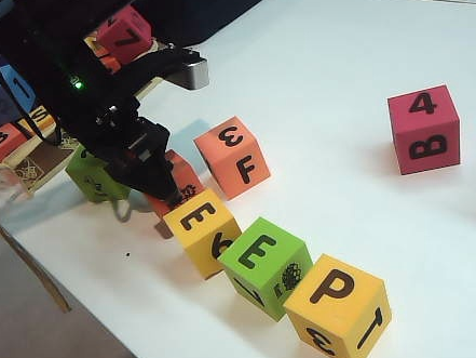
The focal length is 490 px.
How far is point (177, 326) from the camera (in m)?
0.416
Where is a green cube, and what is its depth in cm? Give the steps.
Location: (267, 262)
Endpoints: (244, 296), (289, 234)
Apparent span = √((289 - 244)² + (296 - 234)²) = 77 px
Actual span ≈ 6.2 cm
Depth = focal length × actual span / apparent span = 490 × 6.2 / 77 = 39.5 cm
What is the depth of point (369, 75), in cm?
56.1
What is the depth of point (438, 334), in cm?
34.4
